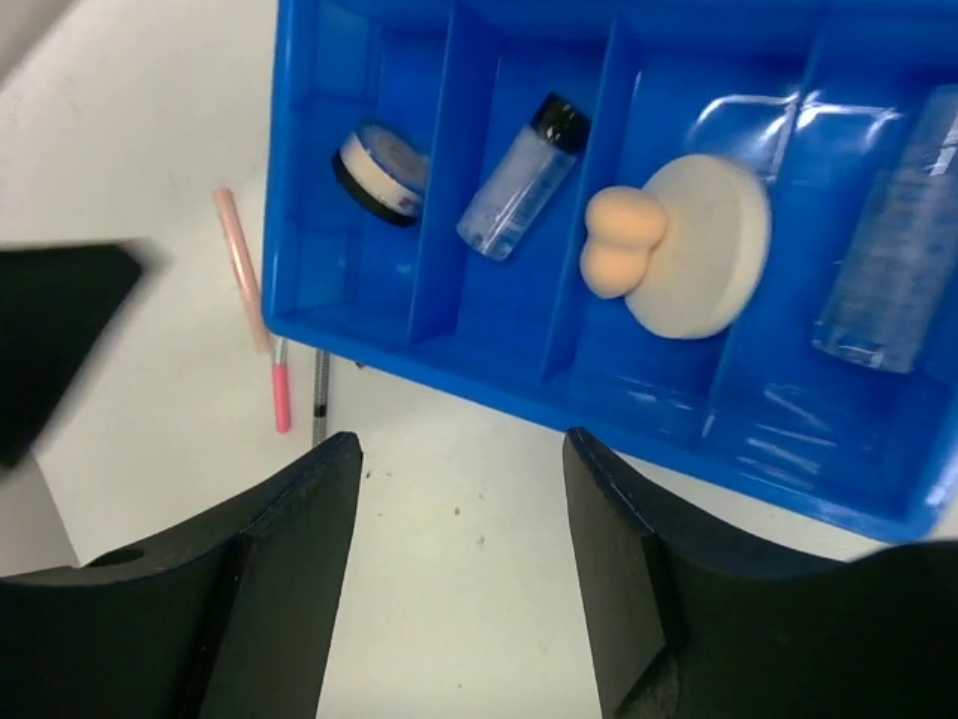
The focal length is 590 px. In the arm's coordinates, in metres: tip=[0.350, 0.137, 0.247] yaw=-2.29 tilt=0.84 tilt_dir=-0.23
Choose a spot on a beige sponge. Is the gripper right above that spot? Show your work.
Beige sponge: pixel (621, 241)
Where the gripper would land: (646, 343)
Error right in the image ≈ -0.001 m
Error up in the image ≈ 0.053 m
Image right, in the arm's axes = (cos(yaw), sin(yaw)) = (cos(-2.29), sin(-2.29)) = (-0.659, -0.752)
Image up, in the arm's axes = (-sin(yaw), cos(yaw)) = (0.752, -0.659)
Move = error right × image right + error up × image up = -0.001 × (-0.659, -0.752) + 0.053 × (0.752, -0.659) = (0.041, -0.034) m
Goal = tip + move = (0.350, 0.137) + (0.041, -0.034) = (0.391, 0.103) m
Length of the move = √(0.041² + (-0.034)²) = 0.053 m
Lined up (within 0.02 m)? 0.053 ≥ 0.02, so no
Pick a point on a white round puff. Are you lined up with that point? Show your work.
White round puff: pixel (707, 241)
Where the gripper would land: (646, 343)
Error right in the image ≈ 0.037 m
Error up in the image ≈ 0.052 m
Image right, in the arm's axes = (cos(yaw), sin(yaw)) = (cos(-2.29), sin(-2.29)) = (-0.659, -0.752)
Image up, in the arm's axes = (-sin(yaw), cos(yaw)) = (0.752, -0.659)
Move = error right × image right + error up × image up = 0.037 × (-0.659, -0.752) + 0.052 × (0.752, -0.659) = (0.015, -0.062) m
Goal = tip + move = (0.350, 0.137) + (0.015, -0.062) = (0.365, 0.075) m
Length of the move = √(0.015² + (-0.062)²) = 0.064 m
Lined up (within 0.02 m)? 0.064 ≥ 0.02, so no
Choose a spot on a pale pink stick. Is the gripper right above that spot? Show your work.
Pale pink stick: pixel (241, 270)
Where the gripper would land: (646, 343)
Error right in the image ≈ -0.312 m
Error up in the image ≈ 0.043 m
Image right, in the arm's axes = (cos(yaw), sin(yaw)) = (cos(-2.29), sin(-2.29)) = (-0.659, -0.752)
Image up, in the arm's axes = (-sin(yaw), cos(yaw)) = (0.752, -0.659)
Move = error right × image right + error up × image up = -0.312 × (-0.659, -0.752) + 0.043 × (0.752, -0.659) = (0.238, 0.206) m
Goal = tip + move = (0.350, 0.137) + (0.238, 0.206) = (0.588, 0.343) m
Length of the move = √(0.238² + 0.206²) = 0.315 m
Lined up (within 0.02 m)? 0.315 ≥ 0.02, so no
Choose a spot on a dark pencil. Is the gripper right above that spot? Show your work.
Dark pencil: pixel (318, 402)
Where the gripper would land: (646, 343)
Error right in the image ≈ -0.244 m
Error up in the image ≈ -0.057 m
Image right, in the arm's axes = (cos(yaw), sin(yaw)) = (cos(-2.29), sin(-2.29)) = (-0.659, -0.752)
Image up, in the arm's axes = (-sin(yaw), cos(yaw)) = (0.752, -0.659)
Move = error right × image right + error up × image up = -0.244 × (-0.659, -0.752) + (-0.057) × (0.752, -0.659) = (0.118, 0.221) m
Goal = tip + move = (0.350, 0.137) + (0.118, 0.221) = (0.468, 0.358) m
Length of the move = √(0.118² + 0.221²) = 0.251 m
Lined up (within 0.02 m)? 0.251 ≥ 0.02, so no
